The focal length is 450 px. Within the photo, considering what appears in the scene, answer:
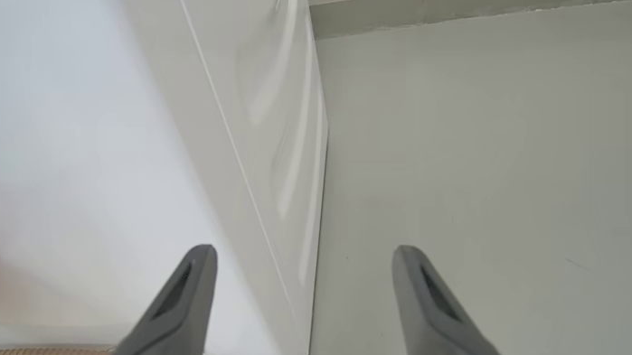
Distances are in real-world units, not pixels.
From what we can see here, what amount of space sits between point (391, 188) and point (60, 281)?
405mm

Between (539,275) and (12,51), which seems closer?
(12,51)

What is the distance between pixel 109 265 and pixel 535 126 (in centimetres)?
56.7

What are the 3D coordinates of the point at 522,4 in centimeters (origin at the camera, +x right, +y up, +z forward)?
(37.9, 32.0, 83.8)

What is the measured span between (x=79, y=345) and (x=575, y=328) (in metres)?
0.43

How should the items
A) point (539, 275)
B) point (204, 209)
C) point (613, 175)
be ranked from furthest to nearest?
point (613, 175) > point (539, 275) > point (204, 209)

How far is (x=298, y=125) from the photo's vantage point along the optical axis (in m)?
0.43

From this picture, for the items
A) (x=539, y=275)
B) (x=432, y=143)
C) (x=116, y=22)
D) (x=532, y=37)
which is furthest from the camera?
(x=532, y=37)

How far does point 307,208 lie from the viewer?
450mm

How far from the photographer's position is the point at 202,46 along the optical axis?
0.679 feet

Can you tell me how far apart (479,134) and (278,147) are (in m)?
0.38

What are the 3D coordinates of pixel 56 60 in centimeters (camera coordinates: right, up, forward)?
(-9.4, 4.2, 15.4)

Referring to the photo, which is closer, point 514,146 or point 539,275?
point 539,275

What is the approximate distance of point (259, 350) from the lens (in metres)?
0.31

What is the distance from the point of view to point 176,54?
181 millimetres

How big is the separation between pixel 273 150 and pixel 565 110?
19.12 inches

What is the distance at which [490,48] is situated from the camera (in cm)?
77.3

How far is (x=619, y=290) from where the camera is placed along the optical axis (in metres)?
0.43

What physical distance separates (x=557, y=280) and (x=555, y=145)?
20.6 cm

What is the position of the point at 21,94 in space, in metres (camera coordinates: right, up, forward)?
(-0.115, 0.033, 0.165)

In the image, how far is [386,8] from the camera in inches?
33.60

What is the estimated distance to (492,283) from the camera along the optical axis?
0.46m

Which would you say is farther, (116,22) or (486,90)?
(486,90)
